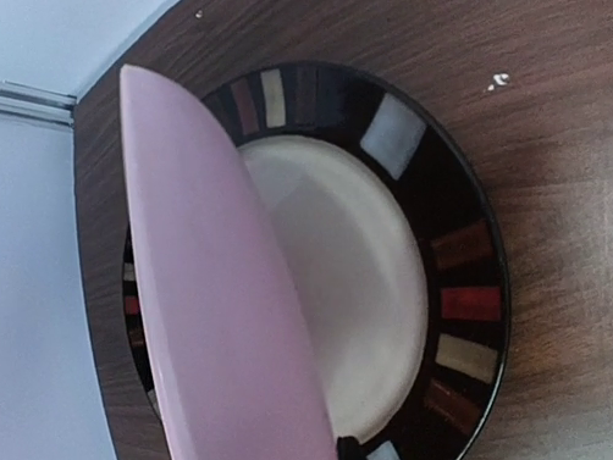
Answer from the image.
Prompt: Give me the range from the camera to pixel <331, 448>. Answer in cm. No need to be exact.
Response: It's about 7 cm away.

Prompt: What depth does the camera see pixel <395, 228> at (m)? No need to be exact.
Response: It's 0.16 m away.

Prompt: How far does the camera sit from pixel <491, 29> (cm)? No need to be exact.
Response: About 15 cm from the camera.

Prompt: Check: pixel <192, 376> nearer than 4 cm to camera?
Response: no

